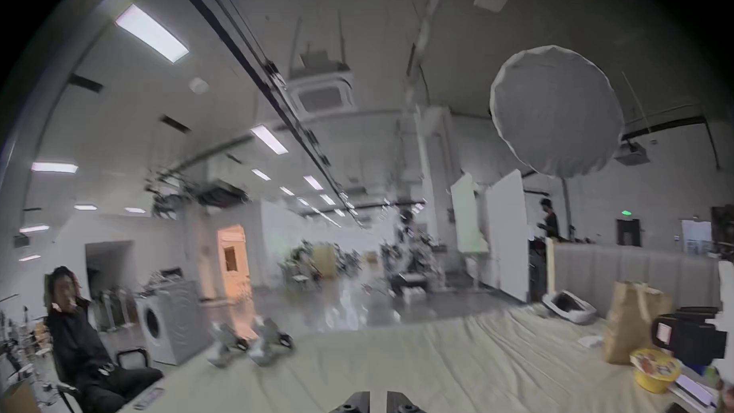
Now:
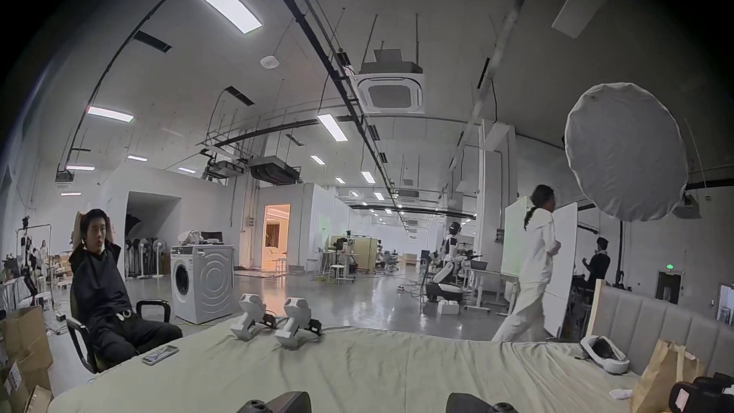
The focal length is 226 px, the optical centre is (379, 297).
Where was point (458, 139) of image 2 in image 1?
[395, 130]
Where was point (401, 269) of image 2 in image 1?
[363, 267]
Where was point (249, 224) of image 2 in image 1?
[205, 253]
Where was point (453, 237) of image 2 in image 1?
[406, 226]
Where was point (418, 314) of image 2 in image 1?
[389, 308]
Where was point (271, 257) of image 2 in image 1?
[234, 281]
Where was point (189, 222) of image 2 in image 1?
[147, 264]
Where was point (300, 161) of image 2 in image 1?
[243, 179]
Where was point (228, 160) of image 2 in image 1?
[173, 192]
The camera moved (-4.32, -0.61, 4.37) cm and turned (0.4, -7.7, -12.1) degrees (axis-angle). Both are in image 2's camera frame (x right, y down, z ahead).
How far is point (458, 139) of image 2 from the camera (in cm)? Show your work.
In image 1: (395, 130)
Lens distortion: too large to triangulate
Depth ~ 534.4 cm
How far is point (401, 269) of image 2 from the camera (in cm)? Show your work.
In image 1: (363, 267)
Lens distortion: small
Without the rotation = (363, 267) rotated by (-0.4, 7.7, 12.1) degrees = (400, 269)
Disparity in x = 400 - 401 = -1 px, too small to triangulate
Depth ~ 688.5 cm
